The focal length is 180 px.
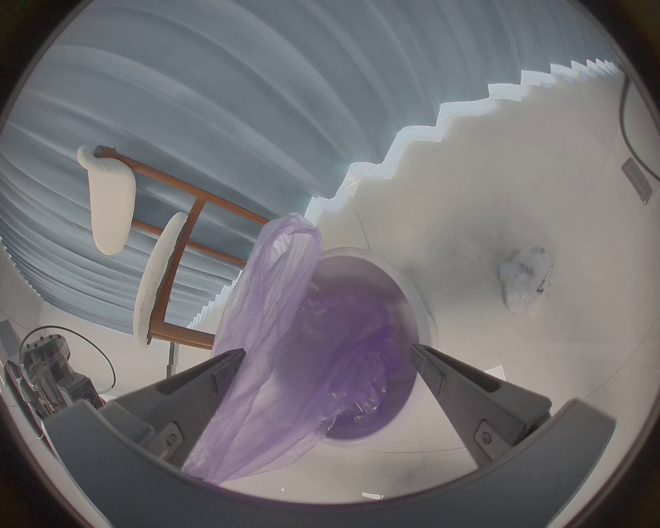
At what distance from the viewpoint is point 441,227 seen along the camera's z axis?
1.216ft

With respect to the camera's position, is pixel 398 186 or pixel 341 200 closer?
pixel 398 186

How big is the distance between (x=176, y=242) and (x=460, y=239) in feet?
2.104

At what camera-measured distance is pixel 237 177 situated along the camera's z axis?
483 millimetres

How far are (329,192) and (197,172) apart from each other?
0.433 meters

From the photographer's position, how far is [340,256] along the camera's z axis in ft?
0.722

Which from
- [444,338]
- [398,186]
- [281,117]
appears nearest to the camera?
[444,338]

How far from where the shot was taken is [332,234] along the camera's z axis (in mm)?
606

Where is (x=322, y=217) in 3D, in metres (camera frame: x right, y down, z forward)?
(-0.025, -0.187, 0.678)

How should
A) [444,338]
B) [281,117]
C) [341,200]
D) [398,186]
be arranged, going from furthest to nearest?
1. [341,200]
2. [398,186]
3. [281,117]
4. [444,338]

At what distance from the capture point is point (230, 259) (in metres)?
0.790

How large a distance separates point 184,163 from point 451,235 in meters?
0.731

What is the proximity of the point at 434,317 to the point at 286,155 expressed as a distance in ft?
1.782

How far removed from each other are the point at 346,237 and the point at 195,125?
1.879 feet

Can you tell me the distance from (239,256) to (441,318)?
861 millimetres

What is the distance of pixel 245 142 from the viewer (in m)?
0.421

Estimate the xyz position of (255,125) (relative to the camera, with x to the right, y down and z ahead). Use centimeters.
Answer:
(-18.3, -35.0, 35.6)

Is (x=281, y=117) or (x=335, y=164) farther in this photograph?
(x=335, y=164)

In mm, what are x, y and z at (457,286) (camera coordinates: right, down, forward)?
(261, 42, 313)

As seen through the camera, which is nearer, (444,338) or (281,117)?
(444,338)

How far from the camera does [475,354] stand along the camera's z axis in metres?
0.250

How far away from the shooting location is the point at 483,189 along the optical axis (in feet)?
1.046

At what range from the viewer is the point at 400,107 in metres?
0.411
